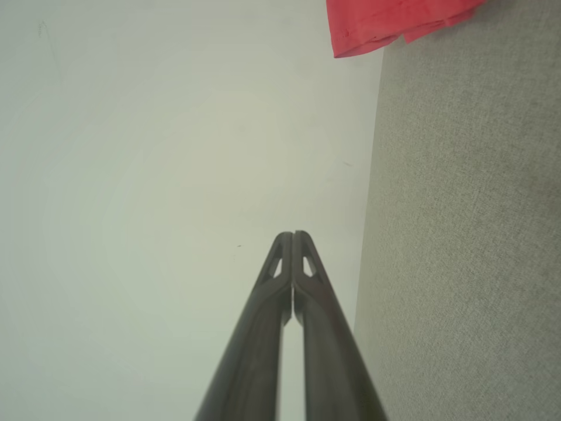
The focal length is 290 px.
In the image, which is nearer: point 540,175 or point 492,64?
point 540,175

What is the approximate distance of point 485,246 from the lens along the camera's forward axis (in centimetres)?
17.2

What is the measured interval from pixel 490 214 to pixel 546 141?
0.172 feet

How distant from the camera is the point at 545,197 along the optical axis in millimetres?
130

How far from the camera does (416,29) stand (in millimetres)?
183

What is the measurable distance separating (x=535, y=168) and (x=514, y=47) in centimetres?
6.9

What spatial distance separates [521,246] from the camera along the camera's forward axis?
0.470 feet

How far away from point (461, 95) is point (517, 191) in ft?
0.280

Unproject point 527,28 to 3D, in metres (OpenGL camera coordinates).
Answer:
(0.128, 0.095, -0.140)

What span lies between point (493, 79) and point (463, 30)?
5.5cm

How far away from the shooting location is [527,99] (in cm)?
14.1

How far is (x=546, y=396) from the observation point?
124 mm

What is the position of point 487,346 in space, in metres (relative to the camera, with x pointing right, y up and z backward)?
(0.134, -0.087, -0.167)

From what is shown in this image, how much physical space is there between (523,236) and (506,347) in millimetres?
68

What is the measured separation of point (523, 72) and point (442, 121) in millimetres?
76

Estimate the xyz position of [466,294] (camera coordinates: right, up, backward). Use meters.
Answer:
(0.132, -0.059, -0.189)

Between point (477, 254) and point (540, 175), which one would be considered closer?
point (540, 175)

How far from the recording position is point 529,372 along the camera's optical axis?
13.5 centimetres

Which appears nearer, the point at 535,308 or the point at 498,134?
the point at 535,308

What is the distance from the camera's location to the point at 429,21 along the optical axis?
164 mm

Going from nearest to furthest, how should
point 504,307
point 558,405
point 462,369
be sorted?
1. point 558,405
2. point 504,307
3. point 462,369

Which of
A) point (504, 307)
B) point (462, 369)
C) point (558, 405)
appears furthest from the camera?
point (462, 369)

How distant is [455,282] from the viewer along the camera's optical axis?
0.202m
